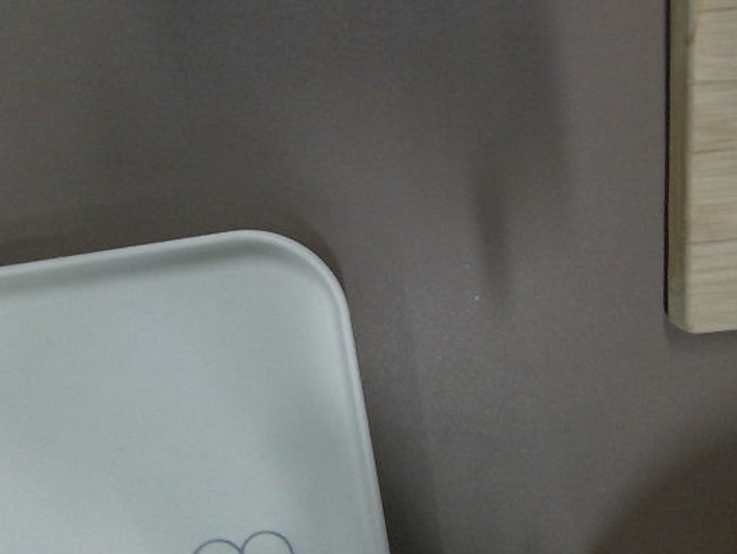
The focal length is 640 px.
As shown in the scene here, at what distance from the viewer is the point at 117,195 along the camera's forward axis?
0.227 meters

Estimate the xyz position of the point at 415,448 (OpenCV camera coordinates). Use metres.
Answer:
(0.018, 0.067, 0.252)

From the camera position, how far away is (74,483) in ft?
0.829

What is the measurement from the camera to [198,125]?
0.220 m

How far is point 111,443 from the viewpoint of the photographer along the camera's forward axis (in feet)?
0.816

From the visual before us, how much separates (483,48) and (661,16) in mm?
61

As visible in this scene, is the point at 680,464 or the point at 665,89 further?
the point at 680,464

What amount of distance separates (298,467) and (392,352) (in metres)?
0.059

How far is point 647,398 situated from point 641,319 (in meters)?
0.033

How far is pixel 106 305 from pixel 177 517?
0.290 feet

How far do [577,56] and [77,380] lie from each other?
21.4 centimetres

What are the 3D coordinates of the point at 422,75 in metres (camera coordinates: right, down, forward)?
(0.018, -0.068, 0.216)

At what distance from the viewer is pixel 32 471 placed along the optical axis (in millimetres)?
251

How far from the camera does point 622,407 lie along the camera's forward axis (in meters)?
0.248

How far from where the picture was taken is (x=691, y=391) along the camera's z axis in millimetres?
247

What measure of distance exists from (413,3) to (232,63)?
64 millimetres

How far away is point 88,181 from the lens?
22.5cm

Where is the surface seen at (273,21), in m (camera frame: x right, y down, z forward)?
(-0.032, -0.085, 0.212)

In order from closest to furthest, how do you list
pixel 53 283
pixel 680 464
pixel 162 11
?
pixel 162 11
pixel 53 283
pixel 680 464

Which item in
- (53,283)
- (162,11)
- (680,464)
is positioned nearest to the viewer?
(162,11)

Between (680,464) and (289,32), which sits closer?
(289,32)

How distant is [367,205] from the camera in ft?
0.746

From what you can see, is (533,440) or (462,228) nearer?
(462,228)
